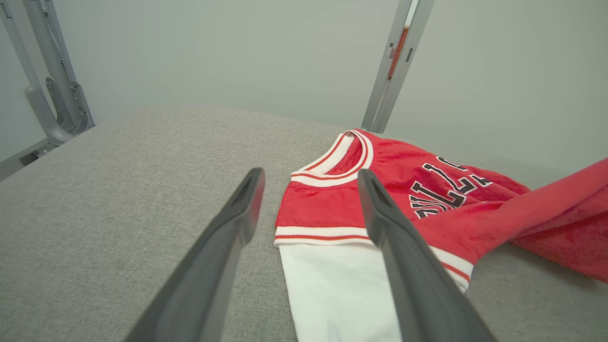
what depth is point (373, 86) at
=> approx. 0.686 m
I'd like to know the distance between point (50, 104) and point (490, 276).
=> approx. 1.162 m
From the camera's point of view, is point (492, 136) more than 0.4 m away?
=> yes
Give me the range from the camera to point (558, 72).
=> approx. 0.607 m
